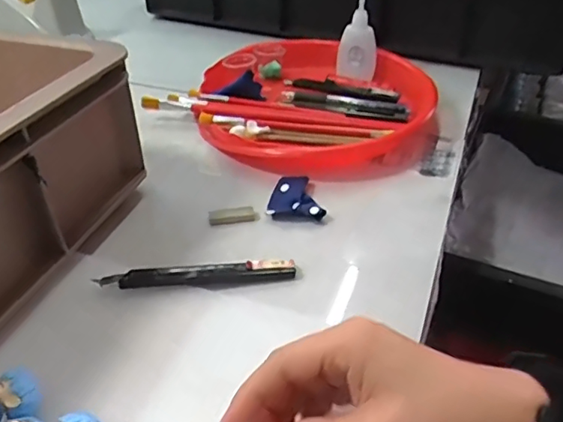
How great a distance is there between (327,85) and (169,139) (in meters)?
0.184

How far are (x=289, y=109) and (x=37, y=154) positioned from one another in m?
0.282

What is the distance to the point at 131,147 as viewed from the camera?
1.559 feet

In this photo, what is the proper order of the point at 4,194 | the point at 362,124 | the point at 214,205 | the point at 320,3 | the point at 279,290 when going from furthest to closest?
1. the point at 320,3
2. the point at 362,124
3. the point at 214,205
4. the point at 279,290
5. the point at 4,194

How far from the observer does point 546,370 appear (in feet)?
0.911

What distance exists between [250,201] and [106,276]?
0.438 feet

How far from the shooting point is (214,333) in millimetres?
359

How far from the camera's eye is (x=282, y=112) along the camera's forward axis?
571mm

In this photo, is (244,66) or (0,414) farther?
(244,66)

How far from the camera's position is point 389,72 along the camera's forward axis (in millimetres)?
628

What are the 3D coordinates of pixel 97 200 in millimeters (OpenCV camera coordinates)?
(-146, -8, 448)

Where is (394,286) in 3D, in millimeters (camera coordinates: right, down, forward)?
(81, 54, 408)

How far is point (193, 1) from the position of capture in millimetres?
798

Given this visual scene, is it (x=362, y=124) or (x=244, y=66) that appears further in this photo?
(x=244, y=66)

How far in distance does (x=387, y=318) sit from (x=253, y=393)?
0.479ft

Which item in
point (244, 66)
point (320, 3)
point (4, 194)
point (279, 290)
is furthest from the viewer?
point (320, 3)

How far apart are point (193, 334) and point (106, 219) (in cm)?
15.2

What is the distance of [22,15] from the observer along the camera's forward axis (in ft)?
2.312

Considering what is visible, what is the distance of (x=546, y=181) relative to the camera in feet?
2.838

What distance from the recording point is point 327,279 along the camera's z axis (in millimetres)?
406

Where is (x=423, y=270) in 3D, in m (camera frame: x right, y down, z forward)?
(0.105, 0.044, 0.420)

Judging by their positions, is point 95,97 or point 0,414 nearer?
point 0,414

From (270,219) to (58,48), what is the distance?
212 millimetres
